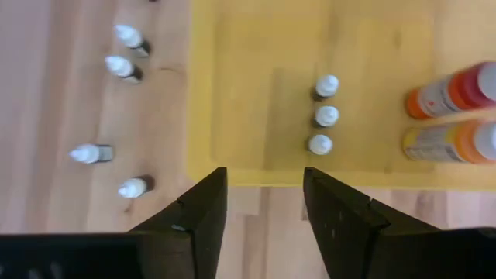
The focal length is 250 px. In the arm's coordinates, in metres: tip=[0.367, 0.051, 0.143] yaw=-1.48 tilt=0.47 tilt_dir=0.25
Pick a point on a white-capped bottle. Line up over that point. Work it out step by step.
White-capped bottle: pixel (88, 153)
Where the gripper would land: (268, 171)
Error right in the picture ≈ -0.163 m
Error up in the picture ≈ 0.016 m
Picture right, in the arm's axes = (cos(yaw), sin(yaw)) = (cos(-1.48), sin(-1.48)) = (0.091, -0.996)
Picture up, in the arm's axes = (-sin(yaw), cos(yaw)) = (0.996, 0.091)
Move = error right × picture right + error up × picture up = -0.163 × (0.091, -0.996) + 0.016 × (0.996, 0.091) = (0.001, 0.164) m
Target = tip + move = (0.367, 0.051) + (0.001, 0.164) = (0.368, 0.215) m
Distance to move = √(0.001² + 0.164²) = 0.164 m
Lined up before the move (within 0.02 m)? 0.164 ≥ 0.02, so no
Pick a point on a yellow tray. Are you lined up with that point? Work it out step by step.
Yellow tray: pixel (269, 43)
Where the gripper would land: (268, 171)
Error right in the picture ≈ 0.002 m
Error up in the picture ≈ 0.135 m
Picture right, in the arm's axes = (cos(yaw), sin(yaw)) = (cos(-1.48), sin(-1.48)) = (0.091, -0.996)
Picture up, in the arm's axes = (-sin(yaw), cos(yaw)) = (0.996, 0.091)
Move = error right × picture right + error up × picture up = 0.002 × (0.091, -0.996) + 0.135 × (0.996, 0.091) = (0.135, 0.010) m
Target = tip + move = (0.367, 0.051) + (0.135, 0.010) = (0.502, 0.061) m
Distance to move = √(0.135² + 0.010²) = 0.135 m
Lined up (within 0.02 m)? 0.135 ≥ 0.02, so no
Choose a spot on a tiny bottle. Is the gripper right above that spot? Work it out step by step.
Tiny bottle: pixel (122, 69)
Where the gripper would land: (268, 171)
Error right in the picture ≈ -0.136 m
Error up in the picture ≈ 0.096 m
Picture right, in the arm's axes = (cos(yaw), sin(yaw)) = (cos(-1.48), sin(-1.48)) = (0.091, -0.996)
Picture up, in the arm's axes = (-sin(yaw), cos(yaw)) = (0.996, 0.091)
Move = error right × picture right + error up × picture up = -0.136 × (0.091, -0.996) + 0.096 × (0.996, 0.091) = (0.083, 0.144) m
Target = tip + move = (0.367, 0.051) + (0.083, 0.144) = (0.450, 0.195) m
Distance to move = √(0.083² + 0.144²) = 0.166 m
Lined up (within 0.02 m)? 0.166 ≥ 0.02, so no
